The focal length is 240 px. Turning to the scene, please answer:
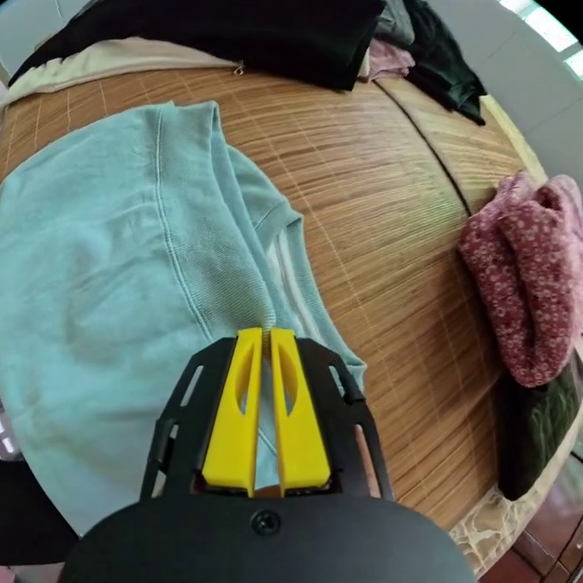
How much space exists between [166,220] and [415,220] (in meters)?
0.323

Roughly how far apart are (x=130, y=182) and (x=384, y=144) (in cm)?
36.6

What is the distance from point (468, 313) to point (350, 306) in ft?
0.733

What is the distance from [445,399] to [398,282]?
19.2 cm

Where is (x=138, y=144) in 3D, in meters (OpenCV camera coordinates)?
(-0.181, -0.193, 0.234)

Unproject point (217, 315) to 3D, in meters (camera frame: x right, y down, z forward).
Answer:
(-0.068, 0.020, 0.214)

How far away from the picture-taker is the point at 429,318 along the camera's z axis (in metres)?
0.306

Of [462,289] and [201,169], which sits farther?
[462,289]

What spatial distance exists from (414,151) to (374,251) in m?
0.238

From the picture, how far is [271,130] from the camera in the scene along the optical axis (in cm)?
29.9

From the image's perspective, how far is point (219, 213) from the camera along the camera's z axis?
0.772 feet

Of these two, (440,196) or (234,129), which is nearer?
(234,129)

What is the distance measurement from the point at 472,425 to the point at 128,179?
2.038 ft

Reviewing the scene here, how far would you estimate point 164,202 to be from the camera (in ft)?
0.749

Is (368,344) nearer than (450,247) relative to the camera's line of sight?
Yes

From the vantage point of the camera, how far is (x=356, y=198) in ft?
0.995

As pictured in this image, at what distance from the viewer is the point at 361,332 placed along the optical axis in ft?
0.896

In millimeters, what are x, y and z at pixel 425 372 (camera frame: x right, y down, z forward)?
(189, 103, 291)

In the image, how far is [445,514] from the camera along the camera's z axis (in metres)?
0.257

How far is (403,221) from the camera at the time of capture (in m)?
0.315

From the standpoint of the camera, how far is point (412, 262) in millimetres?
311
